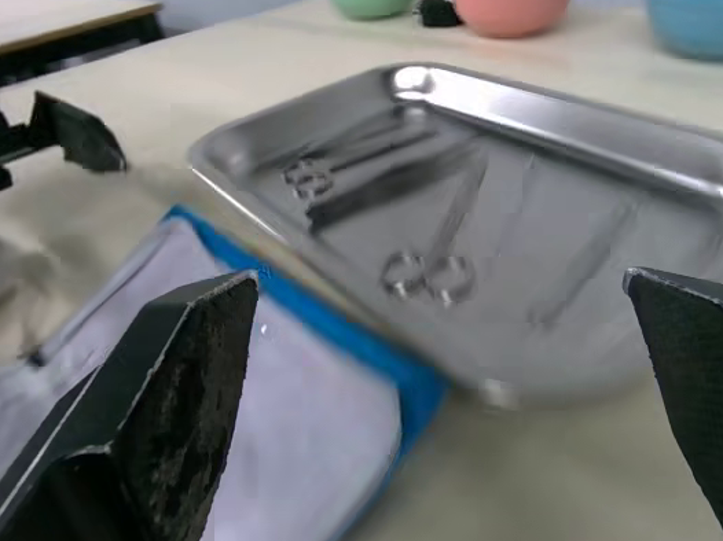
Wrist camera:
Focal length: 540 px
From where the picture was taken, the tray at x=571, y=132 is about 30.6 cm away.
Ranking pixel x=201, y=387 and pixel x=329, y=243 by depth, the farther comes out as pixel x=329, y=243.
The image puts pixel x=270, y=446 at a depth of 16.9 cm.
